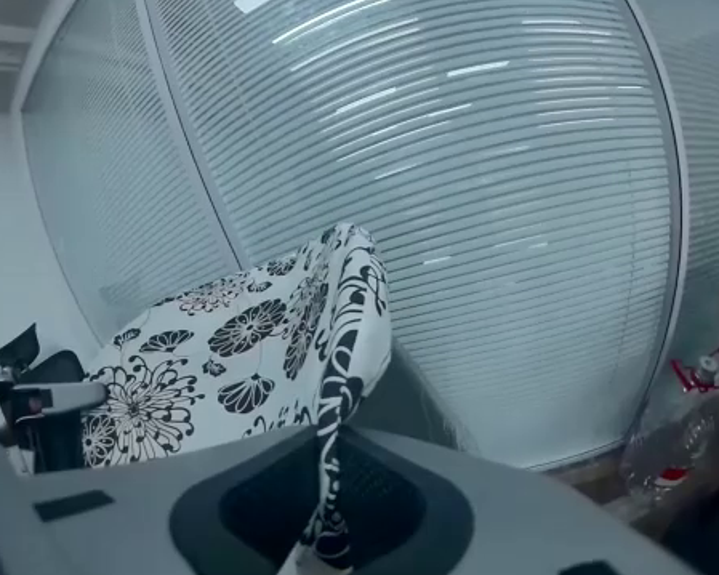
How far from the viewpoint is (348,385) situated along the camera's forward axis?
0.10 meters

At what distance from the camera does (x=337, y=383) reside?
9.6cm

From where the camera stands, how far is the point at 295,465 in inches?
2.72

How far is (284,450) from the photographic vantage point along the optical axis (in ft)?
0.22

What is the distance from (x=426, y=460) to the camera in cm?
6.6

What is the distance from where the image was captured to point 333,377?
98 millimetres

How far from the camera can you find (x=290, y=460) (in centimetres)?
6.7

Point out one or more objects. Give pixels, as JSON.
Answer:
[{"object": "cushion", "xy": [224, 338]}]

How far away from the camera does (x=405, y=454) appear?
70 mm
